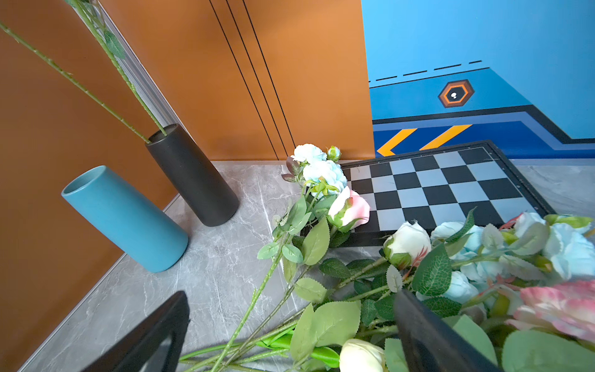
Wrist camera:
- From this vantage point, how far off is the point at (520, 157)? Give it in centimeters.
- About 38.9 centimeters
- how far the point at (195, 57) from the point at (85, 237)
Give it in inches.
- About 19.6 inches
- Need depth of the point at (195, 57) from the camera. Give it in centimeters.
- About 49.4 centimeters
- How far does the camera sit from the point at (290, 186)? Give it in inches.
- About 19.8 inches
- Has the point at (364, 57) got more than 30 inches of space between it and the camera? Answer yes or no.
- No
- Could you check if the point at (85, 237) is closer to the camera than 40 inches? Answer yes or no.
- Yes
